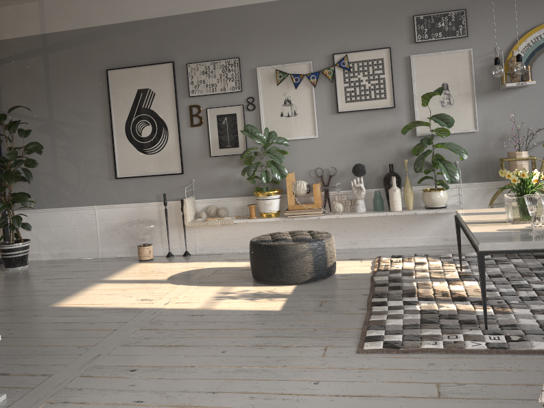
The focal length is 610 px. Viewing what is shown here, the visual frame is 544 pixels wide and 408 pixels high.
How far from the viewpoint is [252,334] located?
3807 millimetres

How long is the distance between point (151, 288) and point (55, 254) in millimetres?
2390

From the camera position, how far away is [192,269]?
588 cm

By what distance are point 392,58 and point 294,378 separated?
3.91 meters

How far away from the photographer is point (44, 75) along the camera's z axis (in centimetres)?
684

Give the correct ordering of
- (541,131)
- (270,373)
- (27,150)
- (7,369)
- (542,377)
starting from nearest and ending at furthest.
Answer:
1. (542,377)
2. (270,373)
3. (7,369)
4. (541,131)
5. (27,150)

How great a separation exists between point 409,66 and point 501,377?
3.77 metres

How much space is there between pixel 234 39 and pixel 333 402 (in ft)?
14.6

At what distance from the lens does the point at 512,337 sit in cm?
336

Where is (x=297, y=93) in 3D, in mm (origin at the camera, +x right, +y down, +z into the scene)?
(264, -1143, 6250)

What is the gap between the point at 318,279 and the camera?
4988 mm

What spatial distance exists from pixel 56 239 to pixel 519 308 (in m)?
5.14

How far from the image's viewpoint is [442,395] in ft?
9.12

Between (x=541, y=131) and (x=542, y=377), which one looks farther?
(x=541, y=131)

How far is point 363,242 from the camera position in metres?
6.31

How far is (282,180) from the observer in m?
6.42

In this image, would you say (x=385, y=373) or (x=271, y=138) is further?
(x=271, y=138)

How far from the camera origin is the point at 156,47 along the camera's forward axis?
21.4ft

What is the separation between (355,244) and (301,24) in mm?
2338

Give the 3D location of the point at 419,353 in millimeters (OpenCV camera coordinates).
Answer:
(771, 777, 3302)

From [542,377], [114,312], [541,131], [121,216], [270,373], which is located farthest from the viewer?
[121,216]

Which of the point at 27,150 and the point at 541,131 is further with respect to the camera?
the point at 27,150

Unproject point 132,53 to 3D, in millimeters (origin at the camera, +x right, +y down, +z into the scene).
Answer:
(-1558, -1674, 6587)
